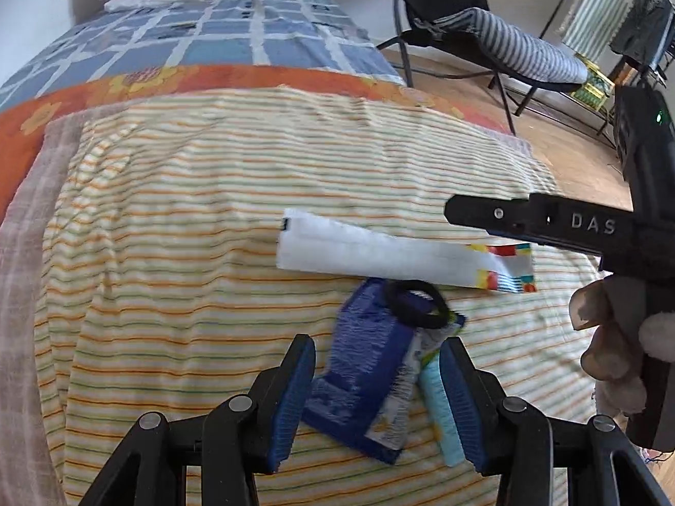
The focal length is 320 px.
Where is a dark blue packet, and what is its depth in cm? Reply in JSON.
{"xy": [359, 376], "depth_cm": 14.3}
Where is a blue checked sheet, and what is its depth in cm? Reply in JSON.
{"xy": [195, 43], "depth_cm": 40.4}
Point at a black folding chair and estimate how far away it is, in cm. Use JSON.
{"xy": [465, 39], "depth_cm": 66.4}
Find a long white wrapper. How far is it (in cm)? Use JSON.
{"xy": [390, 258], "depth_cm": 18.9}
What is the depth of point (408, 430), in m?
0.155
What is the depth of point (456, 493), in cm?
14.0
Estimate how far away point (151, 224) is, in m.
0.166
